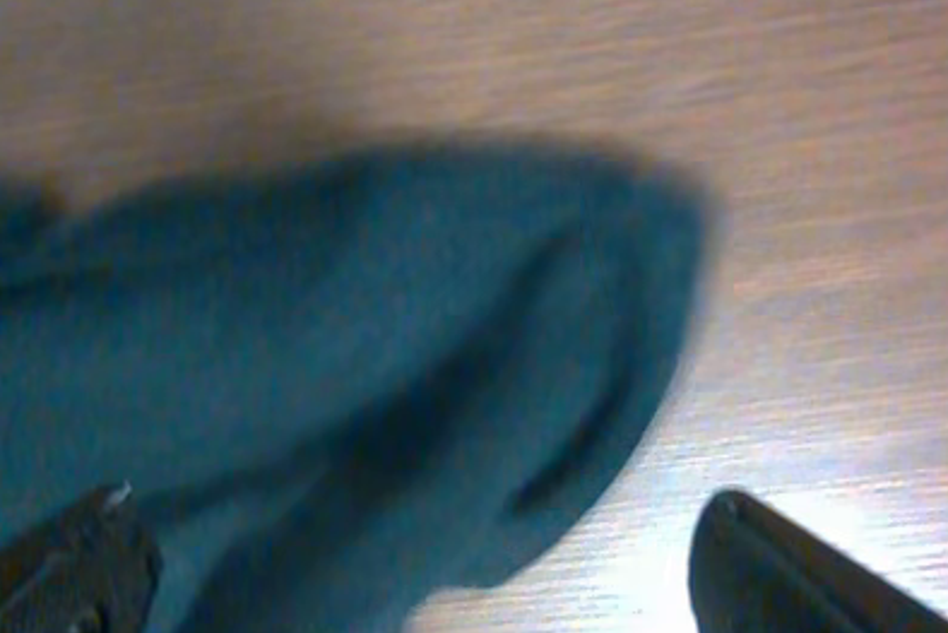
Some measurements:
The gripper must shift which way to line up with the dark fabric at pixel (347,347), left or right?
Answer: left
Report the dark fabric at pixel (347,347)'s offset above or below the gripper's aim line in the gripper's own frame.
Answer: down: 2.6 centimetres
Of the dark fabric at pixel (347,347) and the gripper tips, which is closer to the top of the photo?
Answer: the dark fabric at pixel (347,347)
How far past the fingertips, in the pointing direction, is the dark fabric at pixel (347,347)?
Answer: roughly 10.3 centimetres
